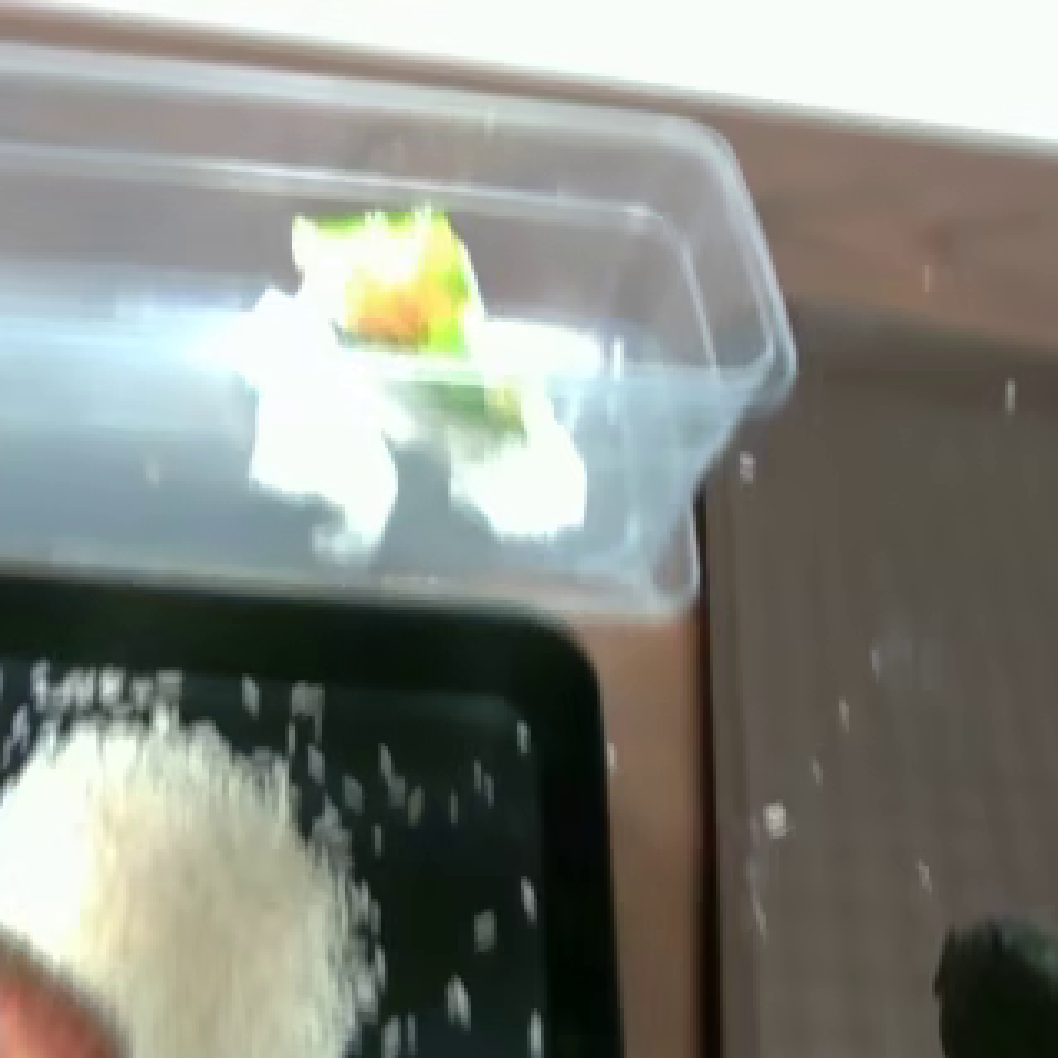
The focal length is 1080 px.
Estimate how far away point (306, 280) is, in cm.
38.6
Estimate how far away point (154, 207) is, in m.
0.383
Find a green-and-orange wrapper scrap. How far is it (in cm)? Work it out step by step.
Position in the image: (383, 273)
Edges: (302, 291), (471, 278)
Span in pixels = √((471 − 302)² + (291 − 278)²) = 169 px
Real span ≈ 6.1 cm
Depth = focal length × real span / span in pixels = 1080 × 6.1 / 169 = 39.0 cm
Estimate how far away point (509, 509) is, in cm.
33.7
